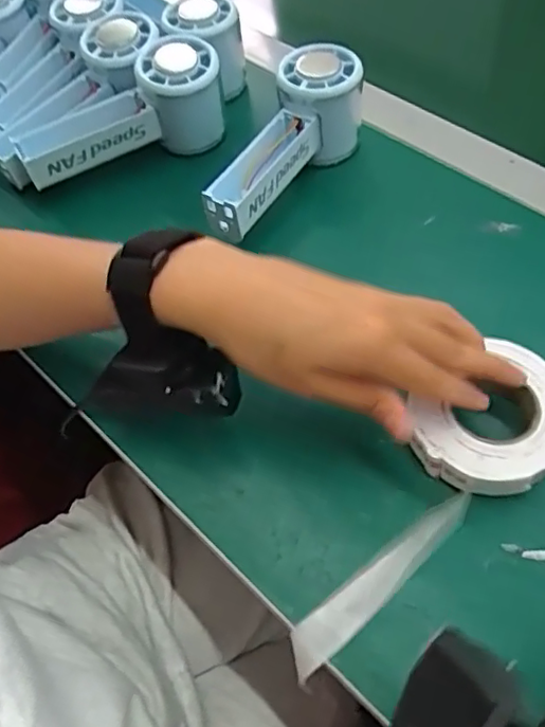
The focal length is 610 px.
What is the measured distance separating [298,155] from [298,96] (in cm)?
3.6

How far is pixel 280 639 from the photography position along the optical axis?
46.5 cm

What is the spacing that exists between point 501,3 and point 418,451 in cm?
71.9

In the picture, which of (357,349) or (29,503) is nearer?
(357,349)

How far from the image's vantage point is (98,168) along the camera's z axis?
0.45 meters

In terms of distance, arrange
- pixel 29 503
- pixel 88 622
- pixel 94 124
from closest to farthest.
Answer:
pixel 88 622, pixel 94 124, pixel 29 503

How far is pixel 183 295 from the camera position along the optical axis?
0.918 feet

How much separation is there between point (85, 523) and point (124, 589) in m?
0.07

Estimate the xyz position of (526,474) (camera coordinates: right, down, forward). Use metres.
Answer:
(0.120, 0.053, 0.277)

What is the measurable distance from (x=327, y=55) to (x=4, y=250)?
248 millimetres

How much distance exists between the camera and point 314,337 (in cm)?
25.8

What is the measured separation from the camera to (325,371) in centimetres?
26.3

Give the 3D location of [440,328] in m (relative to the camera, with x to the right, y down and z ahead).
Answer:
(0.079, -0.016, 0.280)

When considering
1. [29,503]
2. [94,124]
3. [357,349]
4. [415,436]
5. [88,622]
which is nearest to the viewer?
[357,349]

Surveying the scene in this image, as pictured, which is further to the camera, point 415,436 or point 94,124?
point 94,124

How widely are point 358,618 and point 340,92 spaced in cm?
32.5

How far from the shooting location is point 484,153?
45.0cm

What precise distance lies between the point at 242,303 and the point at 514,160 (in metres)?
0.27

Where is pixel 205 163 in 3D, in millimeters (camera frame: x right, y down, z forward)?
(-49, -150, 469)

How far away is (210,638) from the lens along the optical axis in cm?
44.4

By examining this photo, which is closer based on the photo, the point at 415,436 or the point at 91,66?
the point at 415,436

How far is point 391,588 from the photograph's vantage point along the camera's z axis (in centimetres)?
27.1

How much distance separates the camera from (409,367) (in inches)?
10.73
